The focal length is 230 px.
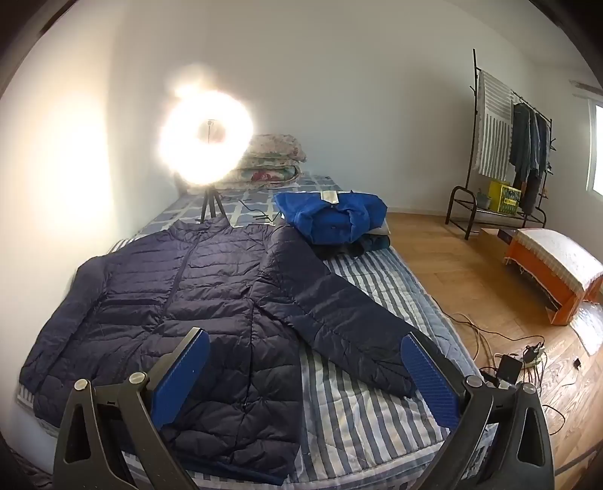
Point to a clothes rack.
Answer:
(472,129)

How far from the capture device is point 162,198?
1040mm

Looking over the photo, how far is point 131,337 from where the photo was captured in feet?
1.015

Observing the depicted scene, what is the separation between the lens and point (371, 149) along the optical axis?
167.7 cm

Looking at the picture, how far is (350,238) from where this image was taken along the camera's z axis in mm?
583

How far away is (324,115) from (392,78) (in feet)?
2.288

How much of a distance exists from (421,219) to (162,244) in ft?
6.346

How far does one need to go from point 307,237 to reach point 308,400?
387 millimetres

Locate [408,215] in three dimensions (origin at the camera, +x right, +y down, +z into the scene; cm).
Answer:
(92.3, -40.9, 190.2)

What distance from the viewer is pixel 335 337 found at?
1.159ft

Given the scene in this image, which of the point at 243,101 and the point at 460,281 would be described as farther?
the point at 243,101

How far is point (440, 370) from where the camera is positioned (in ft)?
0.241

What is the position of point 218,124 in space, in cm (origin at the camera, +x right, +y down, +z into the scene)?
(-28.7, -45.7, 64.1)

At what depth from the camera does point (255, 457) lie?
7.70 inches

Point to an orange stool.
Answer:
(554, 271)

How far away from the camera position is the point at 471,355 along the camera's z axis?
0.644 metres

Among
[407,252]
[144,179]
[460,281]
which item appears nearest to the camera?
[144,179]

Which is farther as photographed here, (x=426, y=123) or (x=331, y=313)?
(x=426, y=123)

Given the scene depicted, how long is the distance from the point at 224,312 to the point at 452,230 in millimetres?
1901
